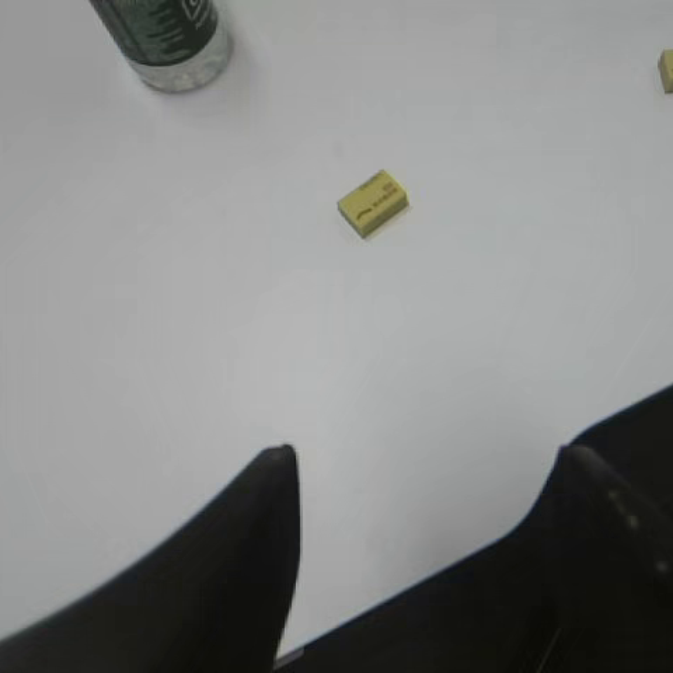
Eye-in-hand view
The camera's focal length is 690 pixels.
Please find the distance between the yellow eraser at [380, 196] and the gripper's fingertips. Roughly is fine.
0.26 m

